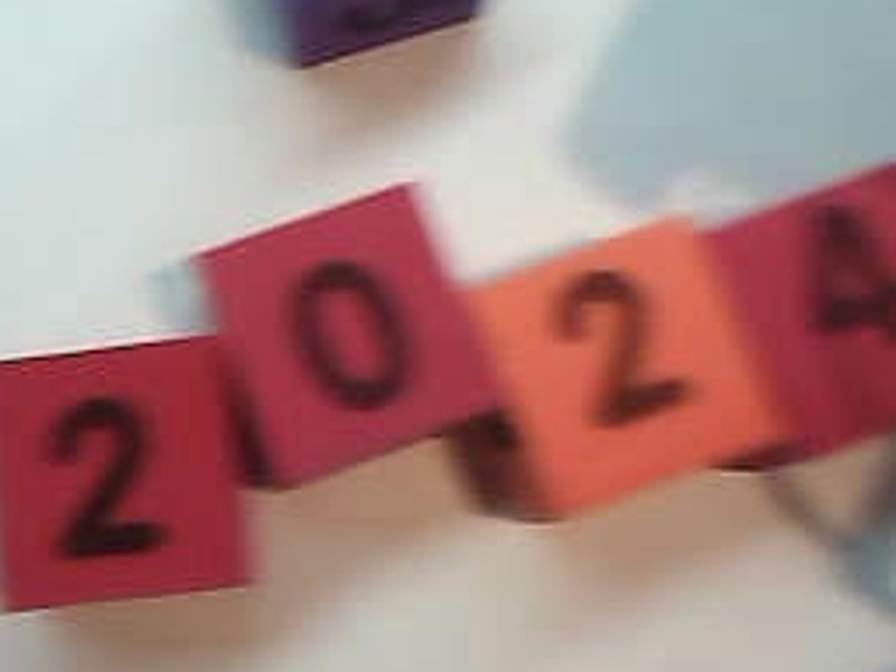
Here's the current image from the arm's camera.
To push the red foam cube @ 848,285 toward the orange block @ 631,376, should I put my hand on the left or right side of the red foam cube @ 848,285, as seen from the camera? right
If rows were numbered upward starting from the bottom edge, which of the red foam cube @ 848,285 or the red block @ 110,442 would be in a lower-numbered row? the red block
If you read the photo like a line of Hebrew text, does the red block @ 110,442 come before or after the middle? after
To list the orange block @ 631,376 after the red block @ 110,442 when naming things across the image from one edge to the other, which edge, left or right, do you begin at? left
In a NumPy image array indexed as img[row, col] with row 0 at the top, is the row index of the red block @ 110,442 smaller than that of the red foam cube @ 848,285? no
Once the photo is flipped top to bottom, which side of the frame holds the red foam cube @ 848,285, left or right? right
